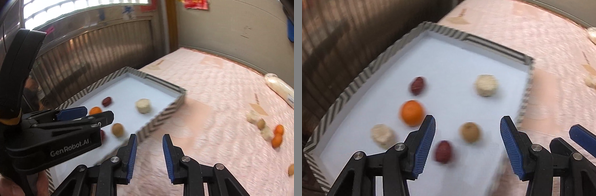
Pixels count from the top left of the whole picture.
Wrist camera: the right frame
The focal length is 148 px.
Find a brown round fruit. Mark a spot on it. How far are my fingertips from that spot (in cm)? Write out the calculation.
Where the fingertips would meet: pixel (466, 122), depth ≈ 13.1 cm
Brown round fruit: pixel (470, 131), depth ≈ 15.8 cm
Forward = object depth - fingertip depth = 15.8 - 13.1 = 2.7 cm
Right of the fingertips ≈ 0.4 cm
Down from the fingertips ≈ 1.8 cm
Total distance = √(forward² + right² + down²) = √(2.7² + 0.4² + 1.8²) = 3.3 cm
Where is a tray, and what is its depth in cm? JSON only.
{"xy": [449, 67], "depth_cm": 24.6}
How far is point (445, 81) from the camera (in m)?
0.227
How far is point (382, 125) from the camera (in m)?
0.154
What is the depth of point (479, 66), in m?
0.253
